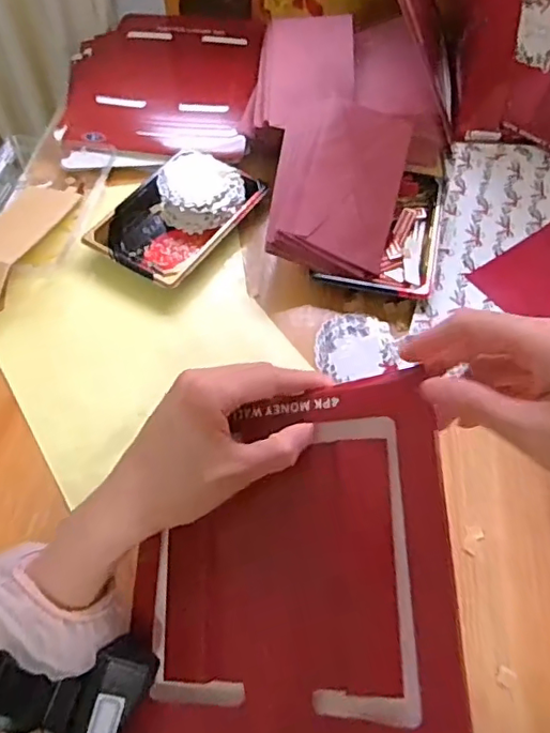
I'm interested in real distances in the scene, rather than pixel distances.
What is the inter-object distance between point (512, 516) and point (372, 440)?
16.1cm

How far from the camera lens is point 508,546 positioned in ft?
1.42

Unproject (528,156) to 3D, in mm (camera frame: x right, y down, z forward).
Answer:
(275, -230, 629)

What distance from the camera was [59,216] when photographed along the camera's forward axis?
1.916ft

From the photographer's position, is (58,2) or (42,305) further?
(58,2)

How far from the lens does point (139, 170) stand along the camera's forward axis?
634 millimetres

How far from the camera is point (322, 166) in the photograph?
1.817ft

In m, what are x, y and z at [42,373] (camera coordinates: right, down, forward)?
(-0.198, 0.003, 0.512)

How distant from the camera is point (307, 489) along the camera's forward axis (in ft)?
1.20

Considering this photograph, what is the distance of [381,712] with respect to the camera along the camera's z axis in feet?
1.03

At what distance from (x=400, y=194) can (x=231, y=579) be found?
41.7cm

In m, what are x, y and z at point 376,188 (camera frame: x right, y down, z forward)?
(0.098, -0.175, 0.567)

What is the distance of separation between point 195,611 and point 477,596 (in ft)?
0.61

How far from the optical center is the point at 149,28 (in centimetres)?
74.1

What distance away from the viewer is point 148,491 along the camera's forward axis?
0.34 metres

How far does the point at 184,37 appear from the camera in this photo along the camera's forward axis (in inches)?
29.11

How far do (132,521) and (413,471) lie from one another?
0.501 feet

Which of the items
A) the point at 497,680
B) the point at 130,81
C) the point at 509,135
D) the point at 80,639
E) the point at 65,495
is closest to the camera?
the point at 80,639

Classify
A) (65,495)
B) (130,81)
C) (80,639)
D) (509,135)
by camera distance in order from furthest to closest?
1. (130,81)
2. (509,135)
3. (65,495)
4. (80,639)

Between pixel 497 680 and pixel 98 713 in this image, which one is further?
pixel 497 680

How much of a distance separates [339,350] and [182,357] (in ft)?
0.44

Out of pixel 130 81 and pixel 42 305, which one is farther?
pixel 130 81

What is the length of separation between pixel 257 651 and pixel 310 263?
30.9cm
